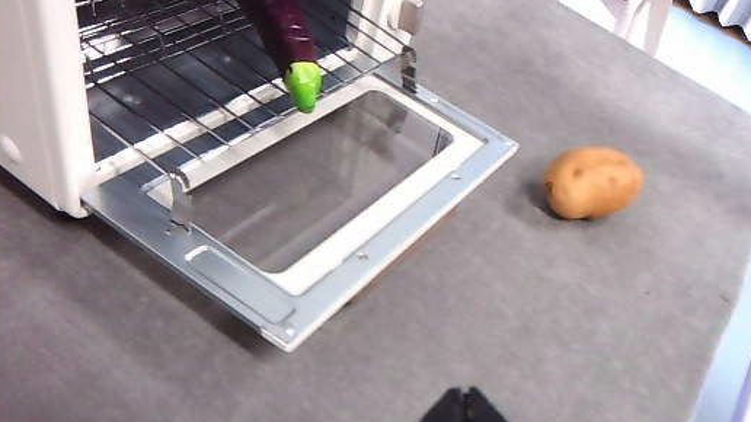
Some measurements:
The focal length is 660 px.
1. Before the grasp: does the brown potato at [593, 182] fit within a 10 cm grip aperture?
Yes
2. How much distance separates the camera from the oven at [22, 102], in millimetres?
349 mm
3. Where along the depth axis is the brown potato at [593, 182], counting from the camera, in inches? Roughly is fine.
22 in
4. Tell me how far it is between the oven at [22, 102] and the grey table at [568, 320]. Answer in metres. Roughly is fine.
0.37 m
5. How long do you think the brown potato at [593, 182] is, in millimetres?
88 mm
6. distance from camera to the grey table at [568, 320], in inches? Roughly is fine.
20 in
